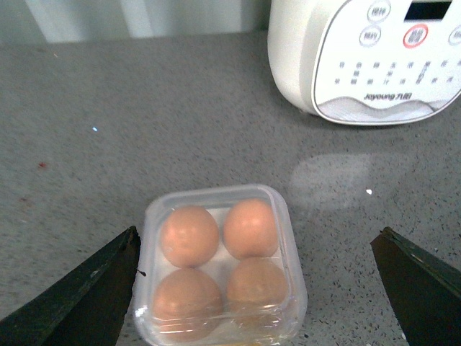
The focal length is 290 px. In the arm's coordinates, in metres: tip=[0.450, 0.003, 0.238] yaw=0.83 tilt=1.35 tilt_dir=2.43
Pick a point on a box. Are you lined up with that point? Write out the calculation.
Box: pixel (220, 263)
Where the gripper would land if lowered vertically: (255, 329)
Gap right in the image ≈ -0.020 m
Gap up in the image ≈ 0.036 m
Image right, in the arm's axes = (cos(yaw), sin(yaw)) = (cos(0.83), sin(0.83)) = (0.675, 0.738)
Image up, in the arm's axes = (-sin(yaw), cos(yaw)) = (-0.738, 0.675)
Move = gap right * image right + gap up * image up = -0.020 * (0.675, 0.738) + 0.036 * (-0.738, 0.675) = (-0.040, 0.010) m
Goal = tip + move = (0.450, 0.003) + (-0.040, 0.010) = (0.410, 0.013) m
Distance to move = sqrt((-0.040)^2 + 0.010^2) = 0.041 m
Lined up (within 0.02 m)? 0.041 >= 0.02, so no
